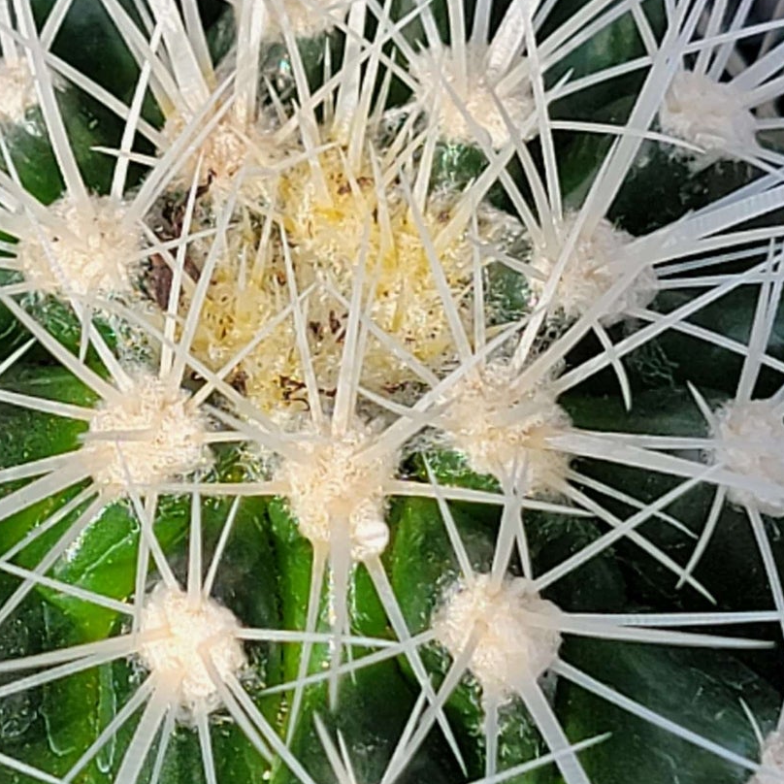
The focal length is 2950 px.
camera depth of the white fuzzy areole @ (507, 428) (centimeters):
16.6
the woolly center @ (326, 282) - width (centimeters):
1.9
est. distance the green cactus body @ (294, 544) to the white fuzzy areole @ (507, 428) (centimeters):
1.4
